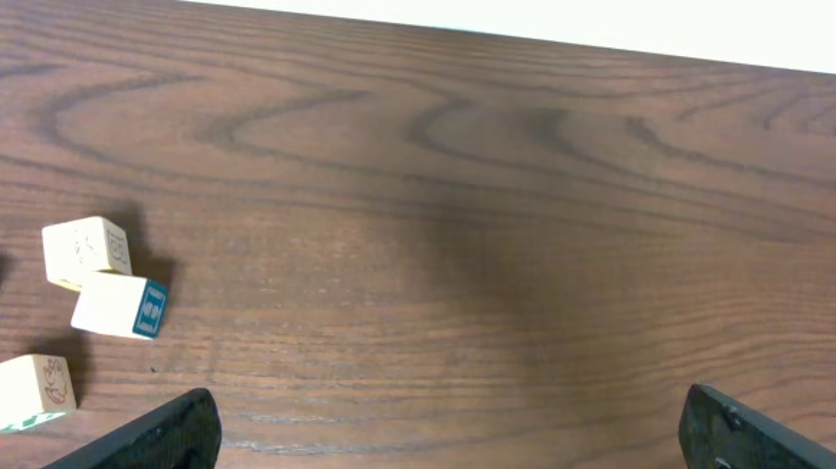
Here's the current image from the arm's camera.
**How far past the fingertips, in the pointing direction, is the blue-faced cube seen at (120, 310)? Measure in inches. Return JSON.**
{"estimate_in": 5.4}

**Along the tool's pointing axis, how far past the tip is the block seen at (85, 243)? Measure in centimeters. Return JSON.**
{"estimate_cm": 15.7}

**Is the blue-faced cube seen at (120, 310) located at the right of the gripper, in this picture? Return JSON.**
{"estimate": false}

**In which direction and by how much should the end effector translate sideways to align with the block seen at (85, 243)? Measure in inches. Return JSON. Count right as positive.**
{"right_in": -7.6}

